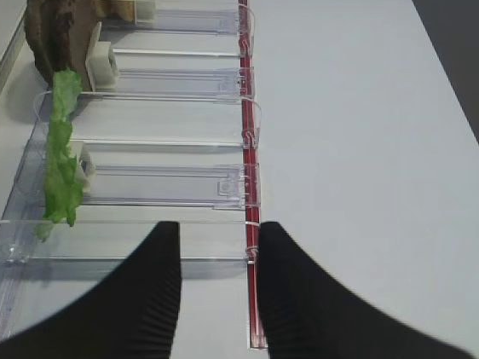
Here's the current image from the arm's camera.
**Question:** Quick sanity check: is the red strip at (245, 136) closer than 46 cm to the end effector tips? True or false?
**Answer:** True

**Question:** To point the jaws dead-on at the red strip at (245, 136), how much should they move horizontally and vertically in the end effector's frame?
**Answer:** Right by 2.3 cm and down by 5.0 cm

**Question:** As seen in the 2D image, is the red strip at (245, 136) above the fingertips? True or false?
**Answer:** True

